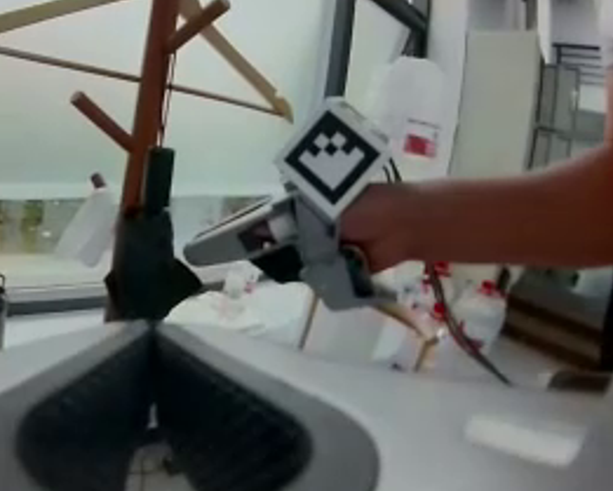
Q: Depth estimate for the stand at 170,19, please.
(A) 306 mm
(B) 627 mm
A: (A)
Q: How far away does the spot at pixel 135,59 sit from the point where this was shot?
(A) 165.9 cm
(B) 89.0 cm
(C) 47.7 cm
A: (B)
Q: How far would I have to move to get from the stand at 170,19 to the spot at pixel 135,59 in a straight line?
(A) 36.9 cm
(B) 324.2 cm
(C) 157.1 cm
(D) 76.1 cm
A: (D)
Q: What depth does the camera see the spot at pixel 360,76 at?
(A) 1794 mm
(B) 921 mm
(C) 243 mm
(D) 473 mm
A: (A)
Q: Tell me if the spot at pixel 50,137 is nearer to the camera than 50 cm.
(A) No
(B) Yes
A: (A)
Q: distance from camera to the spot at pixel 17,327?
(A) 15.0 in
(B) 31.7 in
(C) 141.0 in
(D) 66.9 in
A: (B)
